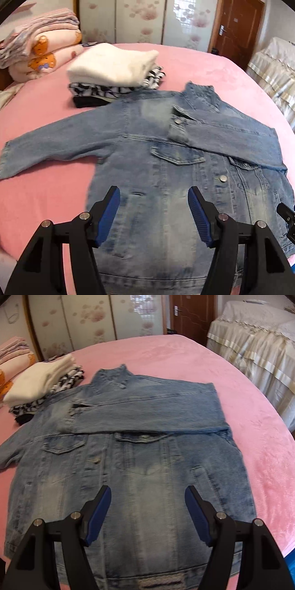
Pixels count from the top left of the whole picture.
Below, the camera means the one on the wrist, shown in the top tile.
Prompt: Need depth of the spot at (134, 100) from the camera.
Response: 41.6 cm

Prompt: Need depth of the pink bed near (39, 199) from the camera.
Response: 22.6 cm

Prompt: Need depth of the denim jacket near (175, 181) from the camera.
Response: 26.8 cm

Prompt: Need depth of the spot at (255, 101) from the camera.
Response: 52.3 cm

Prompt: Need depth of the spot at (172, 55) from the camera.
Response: 90.3 cm

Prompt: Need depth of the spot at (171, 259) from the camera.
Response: 17.6 cm

